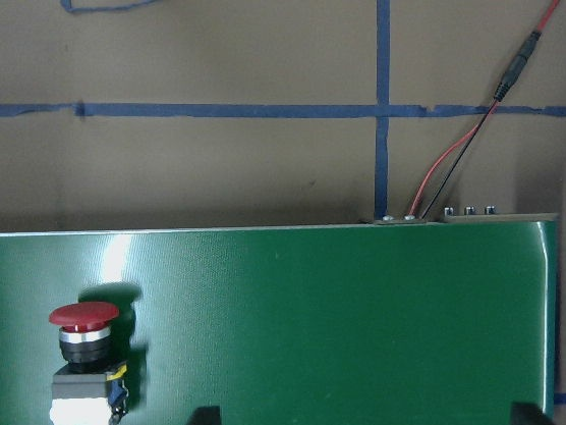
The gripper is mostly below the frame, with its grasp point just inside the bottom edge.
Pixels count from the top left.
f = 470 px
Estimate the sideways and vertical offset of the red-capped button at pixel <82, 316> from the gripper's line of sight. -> left 164 mm / up 1 mm
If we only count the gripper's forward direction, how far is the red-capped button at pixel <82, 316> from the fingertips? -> 130 mm
